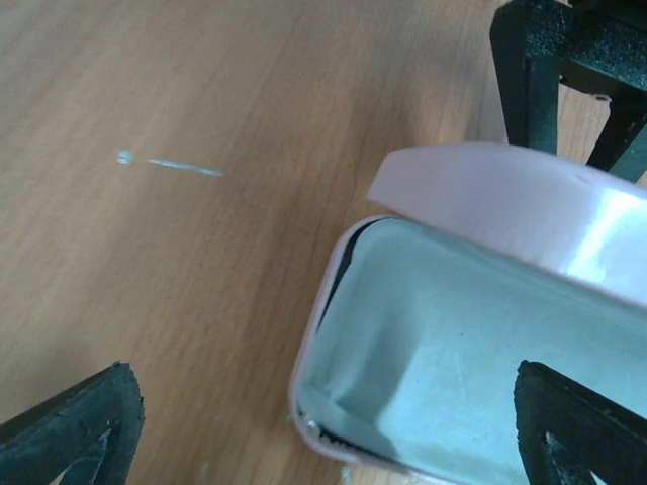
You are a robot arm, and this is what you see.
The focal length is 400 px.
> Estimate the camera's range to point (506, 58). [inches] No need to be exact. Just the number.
5
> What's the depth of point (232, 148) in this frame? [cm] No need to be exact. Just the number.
14
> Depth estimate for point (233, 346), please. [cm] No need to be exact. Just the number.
12
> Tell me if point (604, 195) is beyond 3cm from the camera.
Yes
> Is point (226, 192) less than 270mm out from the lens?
Yes
